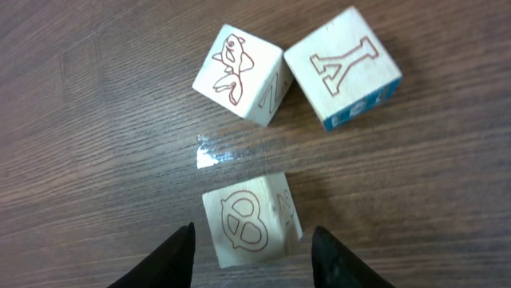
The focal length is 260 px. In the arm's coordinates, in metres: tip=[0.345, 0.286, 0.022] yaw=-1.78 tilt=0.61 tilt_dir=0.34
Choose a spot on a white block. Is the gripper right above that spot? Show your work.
White block: at (239, 74)
Going straight down, the gripper lands at: (252, 238)
Offset right in the picture: about -0.006 m
Offset up in the picture: about 0.063 m
Picture right, in the arm's axes = (cos(yaw), sin(yaw)) = (cos(-1.78), sin(-1.78)) = (-0.208, -0.978)
Picture up, in the arm's axes = (-sin(yaw), cos(yaw)) = (0.978, -0.208)
Move = offset right * picture right + offset up * picture up = -0.006 * (-0.208, -0.978) + 0.063 * (0.978, -0.208) = (0.063, -0.007) m
New position = tip + move = (0.345, 0.286) + (0.063, -0.007) = (0.408, 0.279) m
Length of the move = sqrt(0.063^2 + (-0.007)^2) = 0.063 m
Lined up (within 0.02 m)? 0.063 >= 0.02, so no
